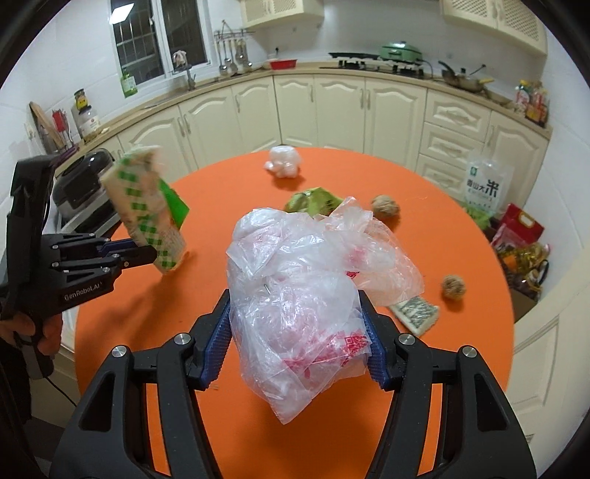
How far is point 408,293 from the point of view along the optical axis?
4.70 inches

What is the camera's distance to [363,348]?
79 millimetres

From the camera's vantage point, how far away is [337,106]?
131.9cm

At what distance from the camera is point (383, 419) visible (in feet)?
0.341

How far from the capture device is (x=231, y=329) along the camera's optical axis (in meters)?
0.096

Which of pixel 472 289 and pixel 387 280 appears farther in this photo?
pixel 472 289

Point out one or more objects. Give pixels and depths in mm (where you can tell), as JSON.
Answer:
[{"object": "carton", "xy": [148, 206], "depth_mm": 163}, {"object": "crumpled clear plastic bag", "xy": [306, 287]}, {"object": "green wrapper", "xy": [313, 201], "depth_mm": 225}, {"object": "table", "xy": [461, 221], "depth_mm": 223}, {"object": "flat packet", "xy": [415, 311], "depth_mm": 152}, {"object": "white crumpled bag", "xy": [282, 160], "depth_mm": 301}]

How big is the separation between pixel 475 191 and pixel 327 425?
4.438 feet

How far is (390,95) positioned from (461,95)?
43.3 centimetres

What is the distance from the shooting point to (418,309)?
0.152 m

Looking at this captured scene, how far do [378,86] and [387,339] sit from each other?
1428 mm

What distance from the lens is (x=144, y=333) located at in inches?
6.38

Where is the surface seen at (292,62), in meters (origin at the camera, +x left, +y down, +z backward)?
(0.002, -1.465, -1.494)

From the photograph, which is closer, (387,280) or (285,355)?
(285,355)

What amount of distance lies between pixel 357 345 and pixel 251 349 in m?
0.042

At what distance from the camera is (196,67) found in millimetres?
1408

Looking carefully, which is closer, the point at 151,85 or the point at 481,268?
the point at 481,268

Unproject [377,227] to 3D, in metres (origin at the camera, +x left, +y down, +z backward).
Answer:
(-0.053, -0.006, -0.134)
